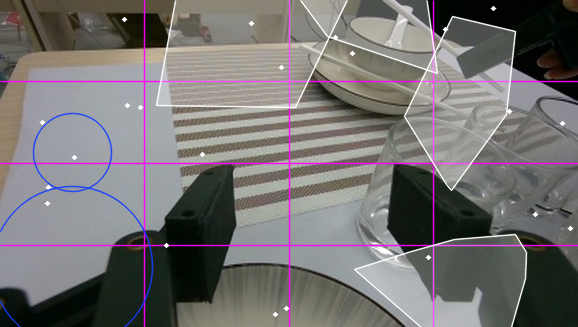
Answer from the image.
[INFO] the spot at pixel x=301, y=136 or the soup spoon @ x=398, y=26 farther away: The soup spoon @ x=398, y=26.
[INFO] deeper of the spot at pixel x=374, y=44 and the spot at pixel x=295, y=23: The spot at pixel x=295, y=23.
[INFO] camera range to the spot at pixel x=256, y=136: 11.6 in.
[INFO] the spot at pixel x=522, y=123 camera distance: 9.8 in.
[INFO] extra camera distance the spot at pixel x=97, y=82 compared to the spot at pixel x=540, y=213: 2.4 in.
